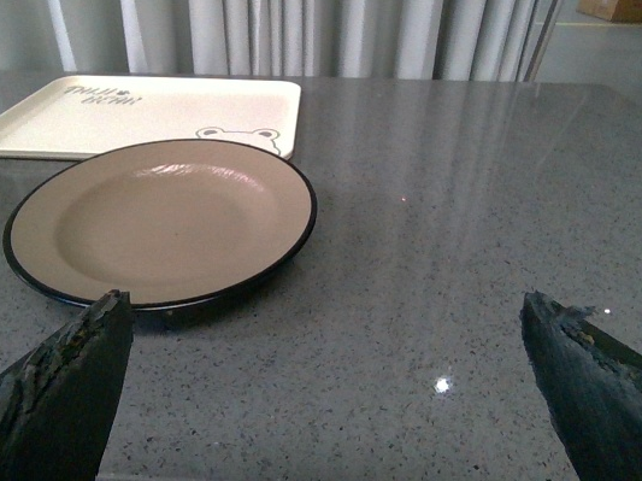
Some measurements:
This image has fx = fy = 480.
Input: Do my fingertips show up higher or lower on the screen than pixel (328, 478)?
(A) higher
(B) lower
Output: A
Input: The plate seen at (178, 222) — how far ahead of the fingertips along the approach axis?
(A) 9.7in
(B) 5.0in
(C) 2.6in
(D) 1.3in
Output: A
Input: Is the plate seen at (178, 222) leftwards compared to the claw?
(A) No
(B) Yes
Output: B
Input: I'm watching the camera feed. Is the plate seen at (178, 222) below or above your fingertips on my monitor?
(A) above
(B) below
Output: A
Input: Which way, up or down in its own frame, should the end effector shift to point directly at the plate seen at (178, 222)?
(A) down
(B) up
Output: A
